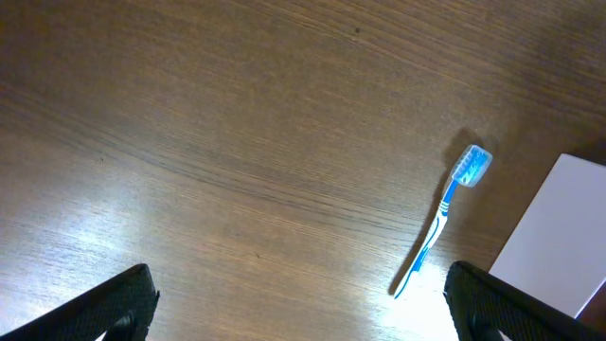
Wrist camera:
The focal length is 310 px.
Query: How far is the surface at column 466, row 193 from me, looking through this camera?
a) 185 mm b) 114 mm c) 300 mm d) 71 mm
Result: c)
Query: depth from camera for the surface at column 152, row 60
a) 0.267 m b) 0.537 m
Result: a)
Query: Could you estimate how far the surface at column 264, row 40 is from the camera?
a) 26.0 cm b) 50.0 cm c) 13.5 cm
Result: a)
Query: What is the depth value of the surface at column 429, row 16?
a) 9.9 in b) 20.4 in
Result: a)
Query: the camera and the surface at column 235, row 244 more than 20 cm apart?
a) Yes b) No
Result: a)
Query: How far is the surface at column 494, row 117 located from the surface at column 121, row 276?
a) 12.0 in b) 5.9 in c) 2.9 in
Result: a)
